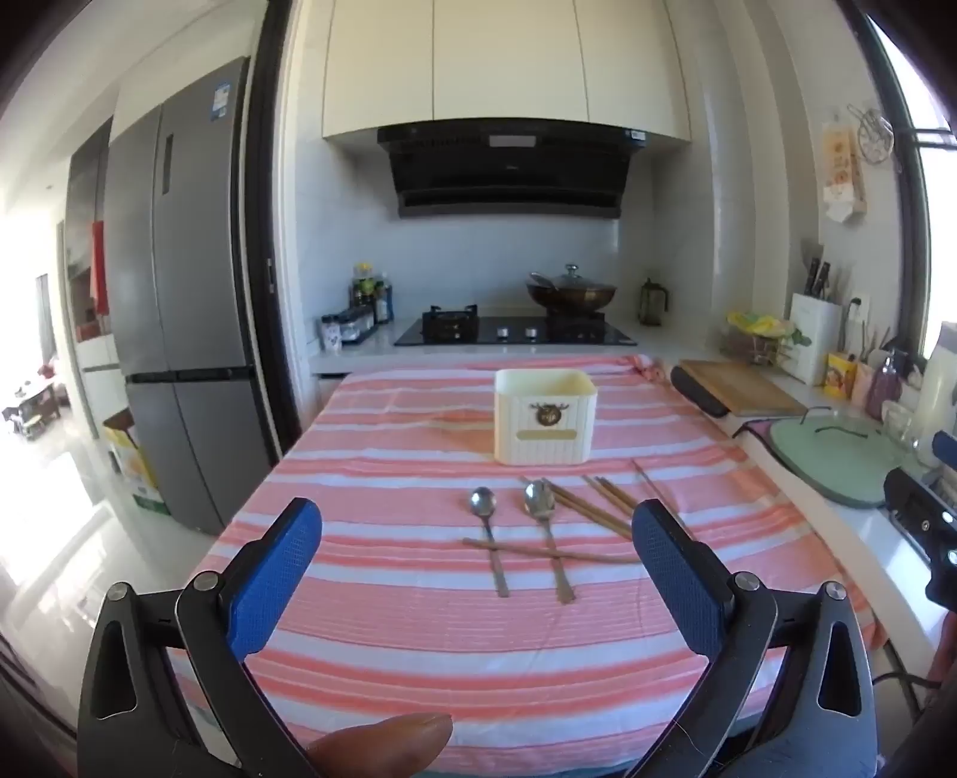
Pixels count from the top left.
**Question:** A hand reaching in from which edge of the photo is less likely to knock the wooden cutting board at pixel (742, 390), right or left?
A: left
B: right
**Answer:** A

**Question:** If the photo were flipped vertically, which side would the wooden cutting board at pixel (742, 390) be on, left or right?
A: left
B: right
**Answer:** B

